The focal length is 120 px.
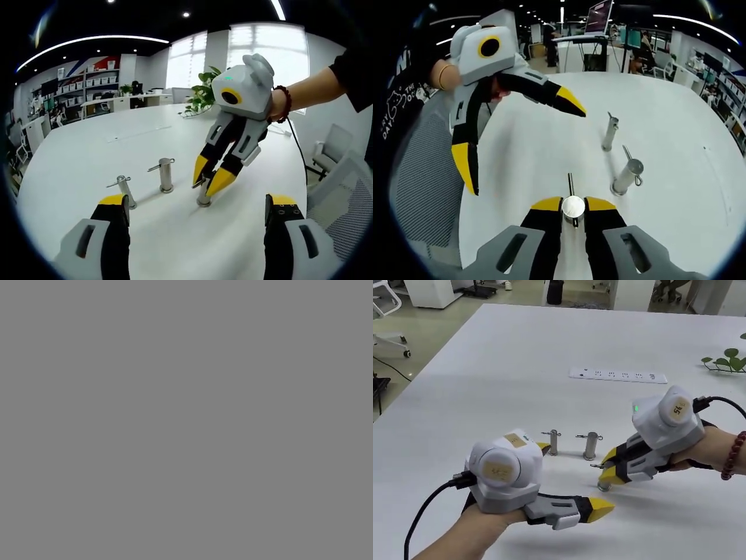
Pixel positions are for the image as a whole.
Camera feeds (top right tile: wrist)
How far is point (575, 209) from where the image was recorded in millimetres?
87

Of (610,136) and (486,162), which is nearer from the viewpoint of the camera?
(610,136)

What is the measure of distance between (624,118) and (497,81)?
26.0 centimetres

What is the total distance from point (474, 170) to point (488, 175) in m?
0.114

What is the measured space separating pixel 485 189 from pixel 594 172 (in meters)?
0.180

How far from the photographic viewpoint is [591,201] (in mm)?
99

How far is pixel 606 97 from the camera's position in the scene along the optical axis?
1.036 feet

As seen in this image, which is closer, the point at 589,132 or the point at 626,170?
the point at 626,170

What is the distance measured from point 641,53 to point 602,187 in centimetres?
221.6

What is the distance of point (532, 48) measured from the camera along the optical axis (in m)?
3.669

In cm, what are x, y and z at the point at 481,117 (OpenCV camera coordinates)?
(-22.0, -6.4, 29.4)

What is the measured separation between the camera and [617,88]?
357mm

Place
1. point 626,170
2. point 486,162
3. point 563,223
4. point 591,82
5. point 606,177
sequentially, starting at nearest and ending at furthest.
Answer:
point 626,170 → point 563,223 → point 606,177 → point 486,162 → point 591,82

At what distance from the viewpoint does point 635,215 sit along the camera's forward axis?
120 millimetres

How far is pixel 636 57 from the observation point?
1383 mm

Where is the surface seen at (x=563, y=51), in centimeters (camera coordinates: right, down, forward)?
(4.4, -136.8, 155.8)

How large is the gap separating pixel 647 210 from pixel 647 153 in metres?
0.104

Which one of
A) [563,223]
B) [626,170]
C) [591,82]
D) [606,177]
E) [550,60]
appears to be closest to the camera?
[626,170]

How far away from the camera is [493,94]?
0.160 metres

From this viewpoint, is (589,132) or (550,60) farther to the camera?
(550,60)

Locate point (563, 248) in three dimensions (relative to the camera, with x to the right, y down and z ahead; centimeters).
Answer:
(0.2, 13.1, 10.7)

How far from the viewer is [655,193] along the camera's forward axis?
132 mm

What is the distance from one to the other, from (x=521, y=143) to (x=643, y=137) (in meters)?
0.242
